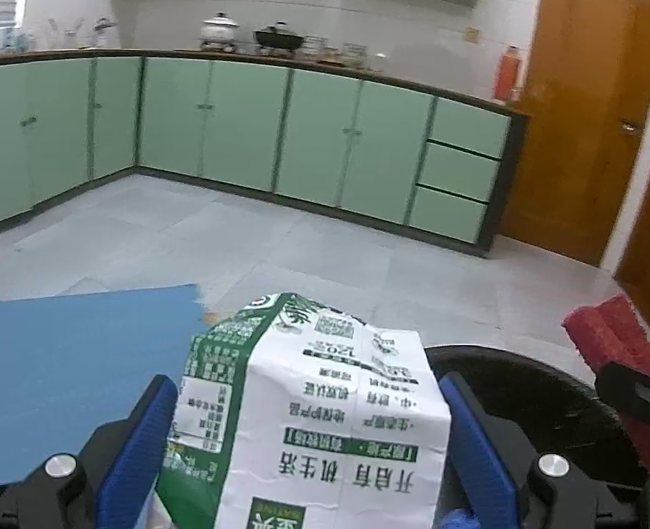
### How far off is point 485,102 from whoever took this picture, in m?
1.81

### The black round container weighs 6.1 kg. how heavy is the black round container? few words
6.1 kg

### Say which is more distant from the camera: point 588,298 or point 542,328.
point 588,298

### I'd like to know which is nearer the camera: the grey tiled floor at 305,250 or the black trash bin at 534,375.
black trash bin

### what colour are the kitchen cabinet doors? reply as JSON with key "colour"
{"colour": "light green"}

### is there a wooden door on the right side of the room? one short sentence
Yes, there's a brown wooden door on the right.

### For point 485,363 and the crumpled green-and-white milk carton at 305,457, which is farther from the camera?
point 485,363

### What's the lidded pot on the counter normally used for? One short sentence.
It's normally used for cooking food.

